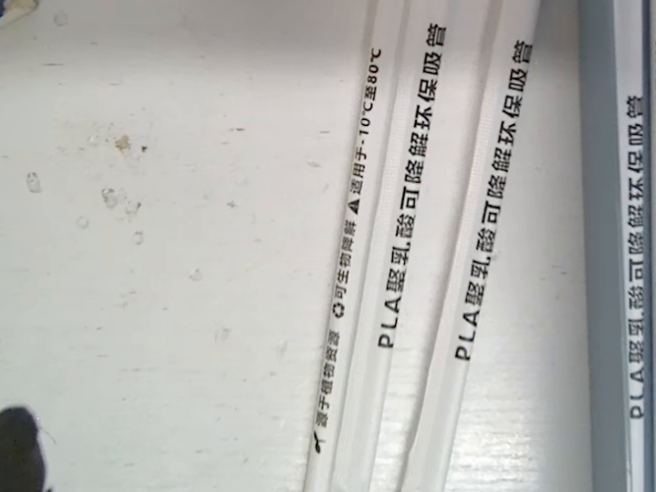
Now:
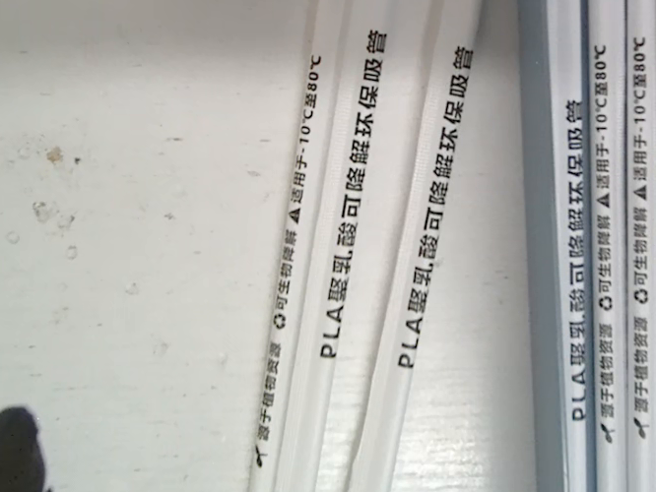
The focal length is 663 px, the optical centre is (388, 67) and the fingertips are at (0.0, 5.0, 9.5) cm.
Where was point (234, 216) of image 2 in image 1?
[295, 206]
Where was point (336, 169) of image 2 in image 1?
[395, 161]
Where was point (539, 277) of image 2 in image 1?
[598, 274]
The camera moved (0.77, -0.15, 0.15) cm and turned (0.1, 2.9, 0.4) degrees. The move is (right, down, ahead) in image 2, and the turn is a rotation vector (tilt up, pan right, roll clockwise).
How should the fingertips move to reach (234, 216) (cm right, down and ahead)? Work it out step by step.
Match in image 1: (295, 206)
Lens distortion: small
With the camera's turn undone = (295, 206) rotated by (-0.1, -2.9, -0.4) degrees = (261, 209)
Parallax in x = 261 - 234 = 27 px
Pixels from centre = 261 - 388 = -127 px
Depth = (focal length * move right - pixels from centre * move ahead) / parallax = (663 * 0.77 - (-127) * 0.15) / 27 = (510.51 - (-19.05)) / 27 = 529.56 / 27 = 19.6 cm
Right of the camera: about -4.5 cm
Down from the camera: about 4.2 cm
Offset = (right, down, depth) - fingertips = (-4.5, 4.2, 19.6) - (0.0, 5.0, 9.5) = (-4.5, -0.8, 10.1) cm
Between the fingers? no
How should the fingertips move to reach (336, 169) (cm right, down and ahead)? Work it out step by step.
Match in image 1: (395, 161)
Lens distortion: small
With the camera's turn undone = (395, 161) rotated by (-0.1, -2.9, -0.4) degrees = (362, 162)
Parallax in x = 362 - 336 = 26 px
Pixels from centre = 362 - 388 = -26 px
Depth = (focal length * move right - pixels from centre * move ahead) / parallax = (663 * 0.77 - (-26) * 0.15) / 26 = (510.51 - (-3.9)) / 26 = 514.41 / 26 = 19.8 cm
Right of the camera: about -1.5 cm
Down from the camera: about 2.9 cm
Offset = (right, down, depth) - fingertips = (-1.5, 2.9, 19.8) - (0.0, 5.0, 9.5) = (-1.5, -2.1, 10.3) cm
Between the fingers? no
